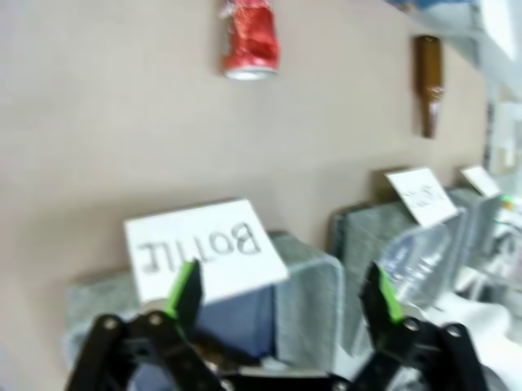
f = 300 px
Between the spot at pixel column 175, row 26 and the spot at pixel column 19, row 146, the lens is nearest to the spot at pixel column 19, row 146.
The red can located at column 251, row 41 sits 247 millimetres from the camera.
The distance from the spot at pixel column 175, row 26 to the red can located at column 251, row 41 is 79 millimetres.
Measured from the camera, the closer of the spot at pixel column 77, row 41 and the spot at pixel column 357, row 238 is the spot at pixel column 77, row 41.
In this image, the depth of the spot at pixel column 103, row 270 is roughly 265 millimetres.
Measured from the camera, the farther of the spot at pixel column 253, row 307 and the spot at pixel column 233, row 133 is the spot at pixel column 253, row 307.
